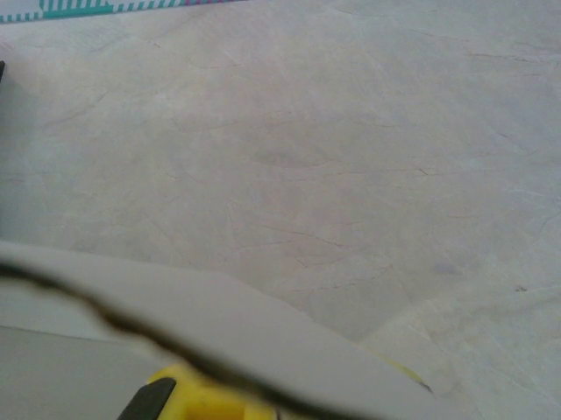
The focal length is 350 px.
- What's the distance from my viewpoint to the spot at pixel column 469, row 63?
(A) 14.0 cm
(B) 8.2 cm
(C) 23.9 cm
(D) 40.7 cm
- C
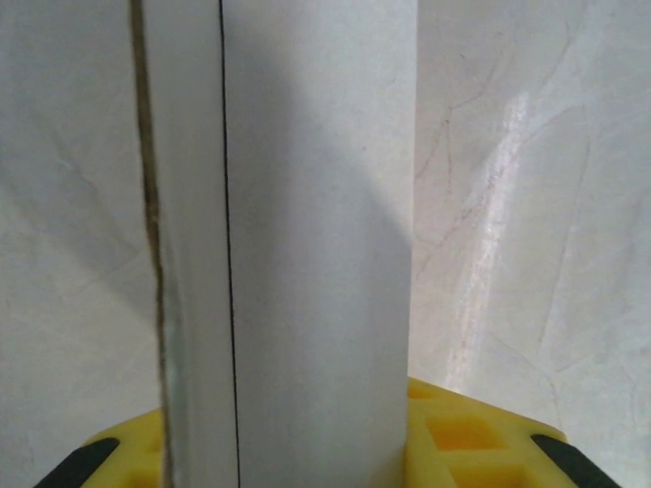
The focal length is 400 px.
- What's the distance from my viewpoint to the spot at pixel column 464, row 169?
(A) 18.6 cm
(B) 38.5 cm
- A
